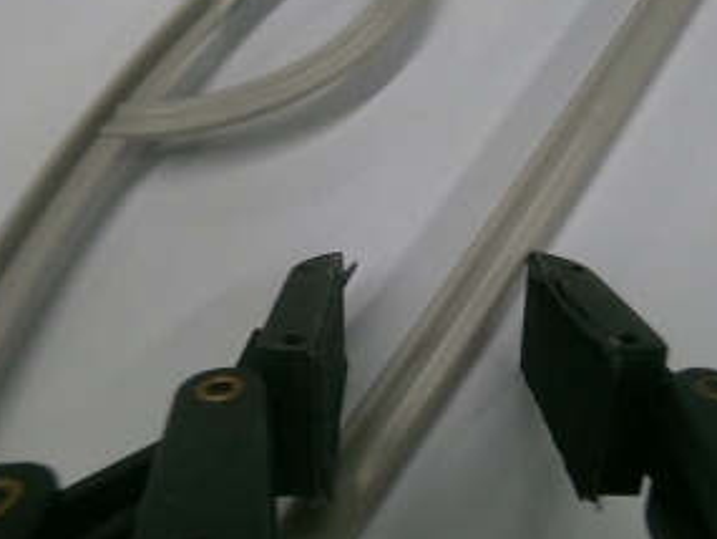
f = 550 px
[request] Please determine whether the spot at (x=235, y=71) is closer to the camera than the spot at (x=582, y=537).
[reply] No.
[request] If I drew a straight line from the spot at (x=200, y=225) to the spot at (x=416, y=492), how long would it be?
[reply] 7.4cm.
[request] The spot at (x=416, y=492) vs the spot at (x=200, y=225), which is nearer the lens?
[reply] The spot at (x=416, y=492).
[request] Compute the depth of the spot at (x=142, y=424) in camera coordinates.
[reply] 10.9cm.
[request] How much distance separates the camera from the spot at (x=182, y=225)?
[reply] 12.6cm.
